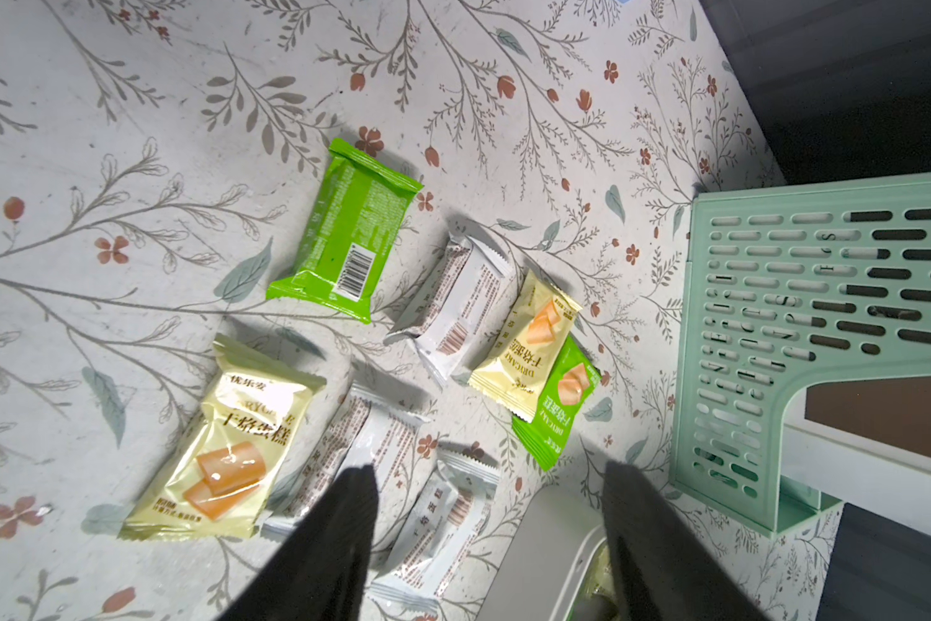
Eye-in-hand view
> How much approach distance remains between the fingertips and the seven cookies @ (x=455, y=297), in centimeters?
14.4 cm
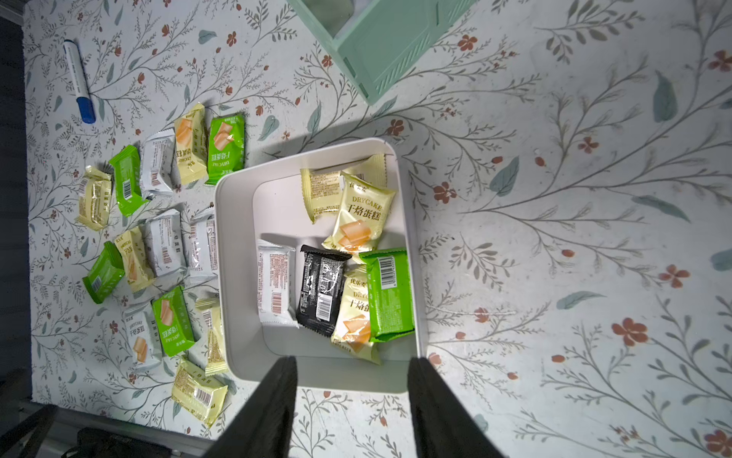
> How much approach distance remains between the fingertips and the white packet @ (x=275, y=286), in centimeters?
15.6 cm
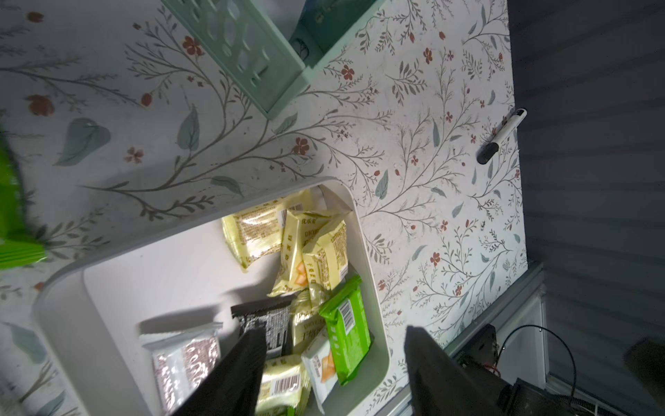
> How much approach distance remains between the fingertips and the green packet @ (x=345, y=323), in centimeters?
7.6 cm
